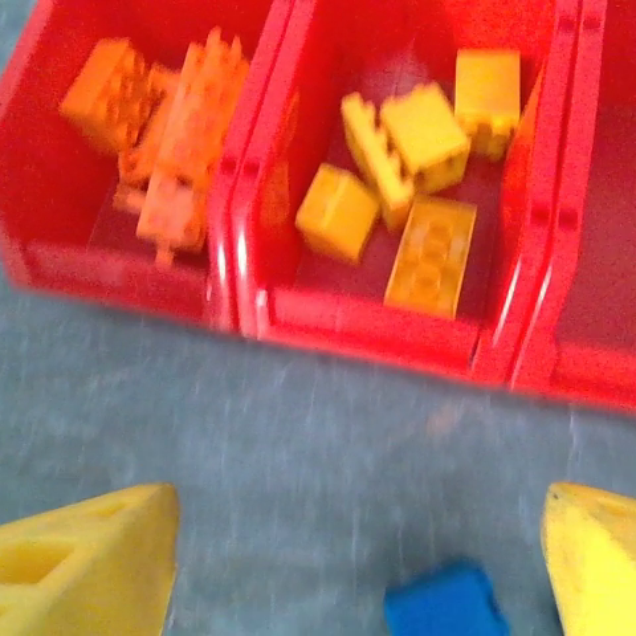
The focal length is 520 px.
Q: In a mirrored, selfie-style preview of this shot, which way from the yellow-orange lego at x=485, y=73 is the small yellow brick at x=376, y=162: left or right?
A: Right.
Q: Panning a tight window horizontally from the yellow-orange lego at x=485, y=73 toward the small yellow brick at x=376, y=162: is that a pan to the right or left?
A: Left.
